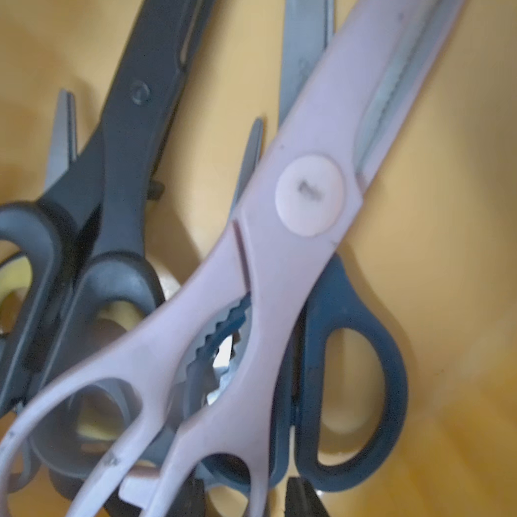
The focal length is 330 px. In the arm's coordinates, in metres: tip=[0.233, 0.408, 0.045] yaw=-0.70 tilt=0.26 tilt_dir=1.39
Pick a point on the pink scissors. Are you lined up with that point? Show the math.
Pink scissors: at (298, 235)
Going straight down, the gripper lands at: (251, 484)
Offset right in the image ≈ 0.011 m
Offset up in the image ≈ 0.065 m
Image right, in the arm's axes = (cos(yaw), sin(yaw)) = (cos(-0.70), sin(-0.70)) = (0.765, -0.644)
Image up, in the arm's axes = (-sin(yaw), cos(yaw)) = (0.644, 0.765)
Move = offset right × image right + offset up × image up = 0.011 × (0.765, -0.644) + 0.065 × (0.644, 0.765) = (0.050, 0.043) m
Target = tip + move = (0.233, 0.408) + (0.050, 0.043) = (0.283, 0.451) m
Distance to move = √(0.050² + 0.043²) = 0.066 m
Lined up (within 0.02 m)? 0.066 ≥ 0.02, so no
